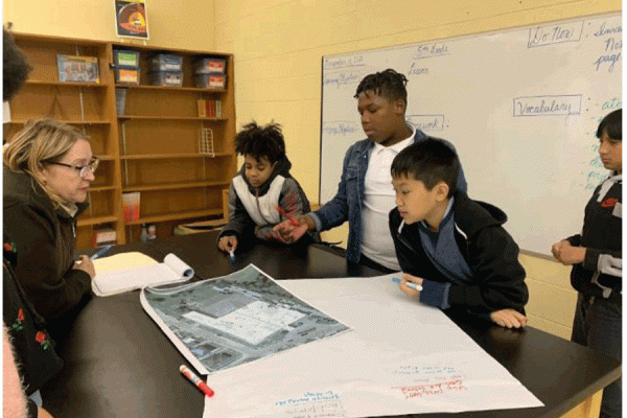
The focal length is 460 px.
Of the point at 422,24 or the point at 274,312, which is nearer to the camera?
the point at 274,312

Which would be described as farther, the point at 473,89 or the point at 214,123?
the point at 214,123

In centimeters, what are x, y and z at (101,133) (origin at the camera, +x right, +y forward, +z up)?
(-198, 429, 71)

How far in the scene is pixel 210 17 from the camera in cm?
491

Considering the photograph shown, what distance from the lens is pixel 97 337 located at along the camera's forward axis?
42.8 inches

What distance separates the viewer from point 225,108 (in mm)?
4844

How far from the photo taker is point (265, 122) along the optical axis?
4.41 m

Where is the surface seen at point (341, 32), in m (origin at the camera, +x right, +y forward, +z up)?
(0.21, 3.51, 1.35)

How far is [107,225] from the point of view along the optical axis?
4398mm

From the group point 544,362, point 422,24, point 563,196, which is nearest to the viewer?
point 544,362

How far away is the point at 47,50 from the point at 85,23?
45cm

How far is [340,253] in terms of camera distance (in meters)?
1.88

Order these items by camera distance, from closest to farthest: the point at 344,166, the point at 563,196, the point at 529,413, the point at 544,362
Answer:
the point at 529,413
the point at 544,362
the point at 344,166
the point at 563,196

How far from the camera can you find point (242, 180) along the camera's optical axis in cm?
211

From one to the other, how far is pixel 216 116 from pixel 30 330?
425cm

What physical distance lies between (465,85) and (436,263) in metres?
1.74

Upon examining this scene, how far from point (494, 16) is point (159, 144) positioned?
3343 millimetres

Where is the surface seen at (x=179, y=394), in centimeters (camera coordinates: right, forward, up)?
(-25, 85, -34)

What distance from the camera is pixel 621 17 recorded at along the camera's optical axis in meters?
2.06

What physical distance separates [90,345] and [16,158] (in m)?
0.66

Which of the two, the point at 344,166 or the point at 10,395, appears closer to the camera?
the point at 10,395

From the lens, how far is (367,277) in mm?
1515

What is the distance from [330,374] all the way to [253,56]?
159 inches
